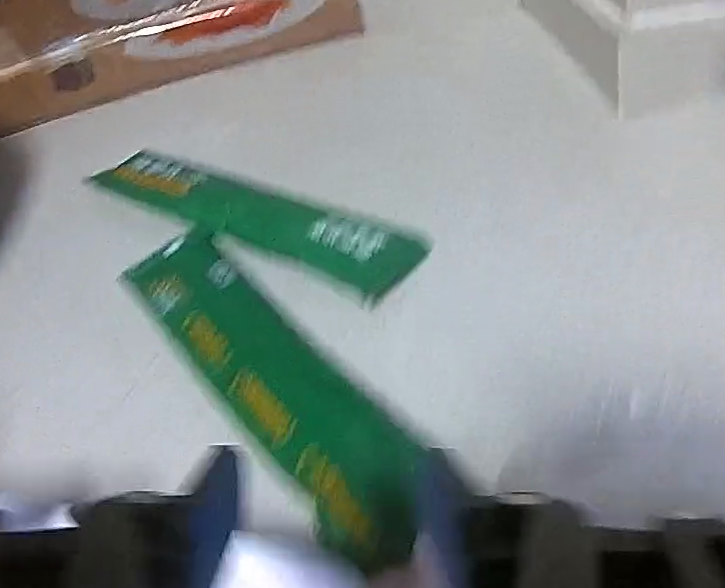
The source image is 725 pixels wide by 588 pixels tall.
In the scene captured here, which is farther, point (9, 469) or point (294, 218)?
point (294, 218)

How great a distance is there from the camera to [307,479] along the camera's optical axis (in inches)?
11.14

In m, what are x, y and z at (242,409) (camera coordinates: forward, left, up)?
(0.317, 0.051, -0.050)

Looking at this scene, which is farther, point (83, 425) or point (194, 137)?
point (194, 137)

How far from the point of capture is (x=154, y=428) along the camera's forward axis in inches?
12.73

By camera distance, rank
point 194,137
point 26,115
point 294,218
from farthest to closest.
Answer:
point 26,115 → point 194,137 → point 294,218

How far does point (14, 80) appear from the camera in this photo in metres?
0.565

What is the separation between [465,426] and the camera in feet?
0.966

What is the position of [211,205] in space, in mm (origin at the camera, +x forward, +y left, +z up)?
(422, 87, 51)

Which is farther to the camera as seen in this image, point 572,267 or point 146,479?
point 572,267

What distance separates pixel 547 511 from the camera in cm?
9.3

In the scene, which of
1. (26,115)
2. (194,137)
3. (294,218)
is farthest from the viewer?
(26,115)

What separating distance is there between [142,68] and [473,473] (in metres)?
0.452

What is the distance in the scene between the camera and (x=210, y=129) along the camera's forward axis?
519mm

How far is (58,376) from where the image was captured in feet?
1.181

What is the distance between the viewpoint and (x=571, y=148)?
42.2 centimetres

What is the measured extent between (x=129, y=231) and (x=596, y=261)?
0.276 meters

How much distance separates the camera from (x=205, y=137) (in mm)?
514

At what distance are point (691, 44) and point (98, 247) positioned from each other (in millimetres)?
389

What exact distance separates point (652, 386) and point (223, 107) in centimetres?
38.2

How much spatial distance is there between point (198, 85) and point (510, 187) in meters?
0.297

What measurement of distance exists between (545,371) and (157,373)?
18.0 cm

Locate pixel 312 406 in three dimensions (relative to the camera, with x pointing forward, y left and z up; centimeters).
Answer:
(30.8, 2.0, -4.7)
